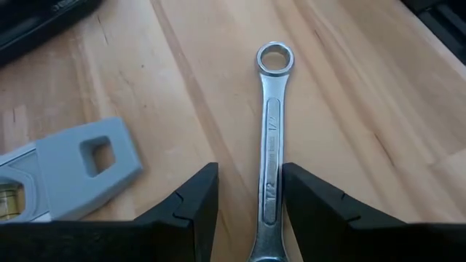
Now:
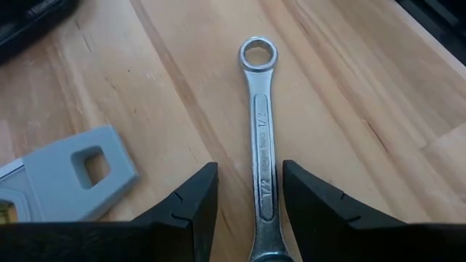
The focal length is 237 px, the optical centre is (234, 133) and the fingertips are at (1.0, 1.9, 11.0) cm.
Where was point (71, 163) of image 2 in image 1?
[79, 151]
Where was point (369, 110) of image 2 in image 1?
[378, 123]
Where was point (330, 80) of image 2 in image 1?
[340, 89]
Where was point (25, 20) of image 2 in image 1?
[51, 13]
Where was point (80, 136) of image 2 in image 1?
[90, 125]
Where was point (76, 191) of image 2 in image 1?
[81, 178]
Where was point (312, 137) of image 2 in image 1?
[319, 145]
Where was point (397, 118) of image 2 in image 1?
[405, 132]
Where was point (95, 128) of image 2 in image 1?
[105, 119]
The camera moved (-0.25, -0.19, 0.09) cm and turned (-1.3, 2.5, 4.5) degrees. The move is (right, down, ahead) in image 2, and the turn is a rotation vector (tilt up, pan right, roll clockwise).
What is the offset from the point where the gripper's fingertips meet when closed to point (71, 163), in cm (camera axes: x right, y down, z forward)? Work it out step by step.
In image 1: (79, 151)
Lens distortion: small
With the camera's turn undone = (79, 151) rotated by (1.3, -2.5, -4.5) degrees = (66, 159)
Disparity in x = 66 − 71 = -5 px, too small to triangulate
Depth by eye ≈ 10.0 cm
Right of the camera = (x − centre x) × depth ÷ focal length = (71 − 234) × 10.0 ÷ 237 = -6.9 cm
Down from the camera = (y − centre y) × depth ÷ focal length = (163 − 133) × 10.0 ÷ 237 = 1.3 cm
From the fingertips = (right, down, depth) − fingertips = (-6.9, 1.3, 10.0) − (1.0, 1.9, 11.0) = (-7.9, -0.6, -1.0) cm
Between the fingers? no
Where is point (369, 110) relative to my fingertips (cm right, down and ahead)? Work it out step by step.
In image 1: (378, 123)
Lens distortion: small
With the camera's turn undone = (378, 123) rotated by (1.3, -2.5, -4.5) degrees = (363, 107)
Disparity in x = 363 − 369 = -6 px, too small to triangulate
Depth by eye ≈ 11.2 cm
Right of the camera = (x − centre x) × depth ÷ focal length = (369 − 234) × 11.2 ÷ 237 = 6.4 cm
Down from the camera = (y − centre y) × depth ÷ focal length = (110 − 133) × 11.2 ÷ 237 = -1.1 cm
From the fingertips = (right, down, depth) − fingertips = (6.4, -1.1, 11.2) − (1.0, 1.9, 11.0) = (5.4, -3.0, 0.2) cm
Between the fingers? no
